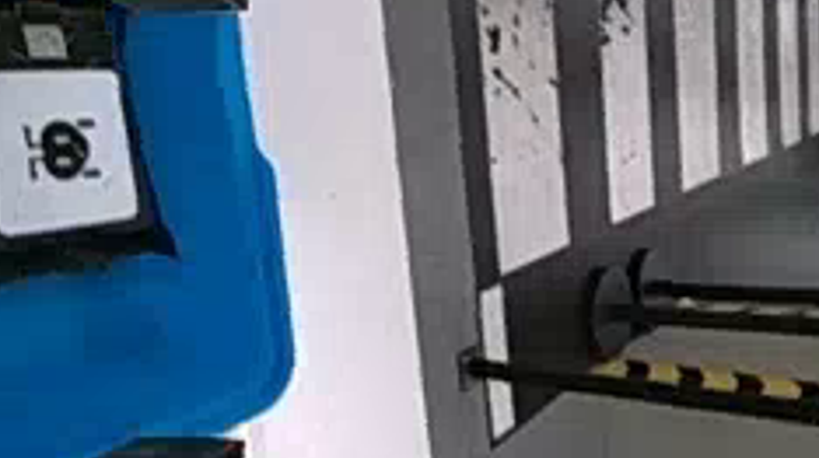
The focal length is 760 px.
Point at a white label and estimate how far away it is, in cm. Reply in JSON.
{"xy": [57, 145], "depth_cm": 31.2}
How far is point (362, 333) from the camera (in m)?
0.522
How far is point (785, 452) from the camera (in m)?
2.331
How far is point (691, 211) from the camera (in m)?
3.392
